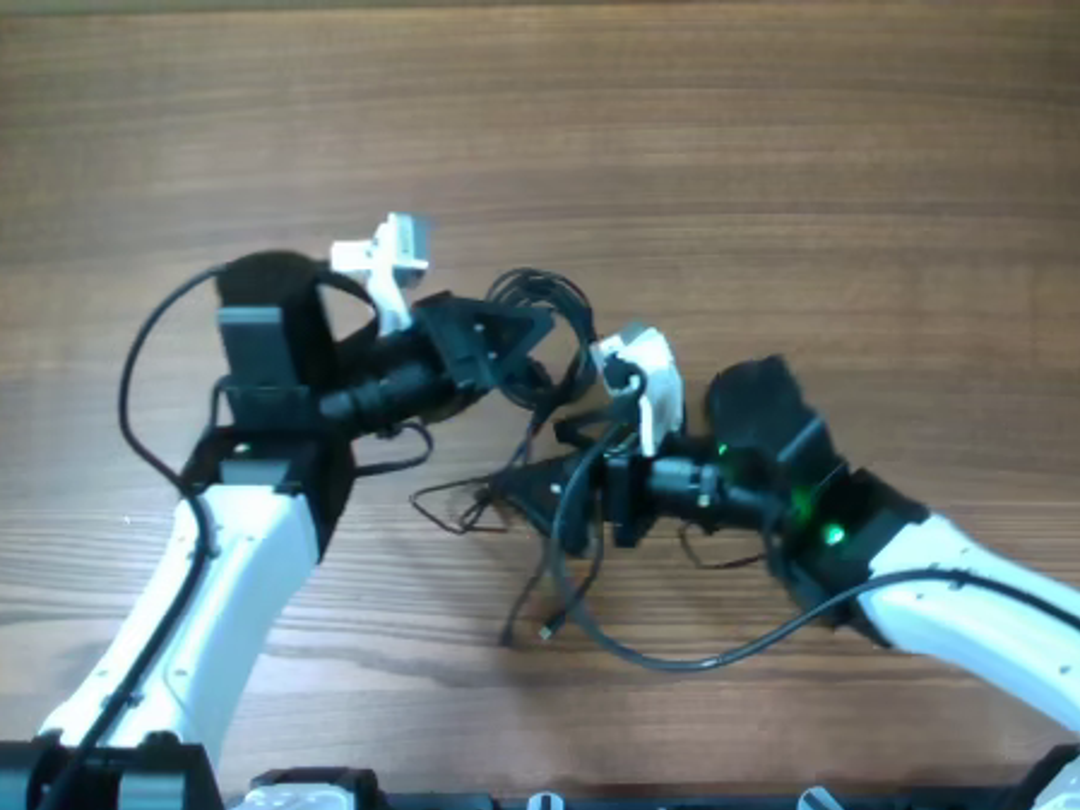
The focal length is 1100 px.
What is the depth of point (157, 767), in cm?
41.9
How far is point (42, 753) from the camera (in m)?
0.426
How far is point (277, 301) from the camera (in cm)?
60.4
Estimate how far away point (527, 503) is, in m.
0.706
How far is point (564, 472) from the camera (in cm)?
66.2
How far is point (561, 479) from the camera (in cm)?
66.6
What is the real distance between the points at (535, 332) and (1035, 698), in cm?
40.2
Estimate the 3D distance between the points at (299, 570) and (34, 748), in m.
0.174
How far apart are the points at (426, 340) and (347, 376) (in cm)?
5.4
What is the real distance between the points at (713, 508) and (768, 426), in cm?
9.9
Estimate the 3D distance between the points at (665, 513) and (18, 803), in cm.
38.9
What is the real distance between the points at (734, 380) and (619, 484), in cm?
10.4
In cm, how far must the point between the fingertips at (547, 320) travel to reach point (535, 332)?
1.8
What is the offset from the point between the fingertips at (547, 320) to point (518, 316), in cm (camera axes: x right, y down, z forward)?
-1.8, -0.1, -1.8
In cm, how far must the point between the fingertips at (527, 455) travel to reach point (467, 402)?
5.7
